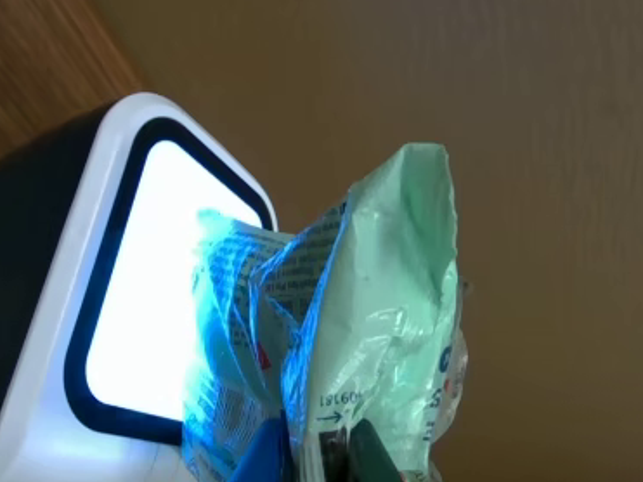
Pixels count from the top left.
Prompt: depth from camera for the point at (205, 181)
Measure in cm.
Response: 17.1

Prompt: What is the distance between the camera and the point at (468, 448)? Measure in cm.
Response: 44.1

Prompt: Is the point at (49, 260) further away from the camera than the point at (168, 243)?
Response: nope

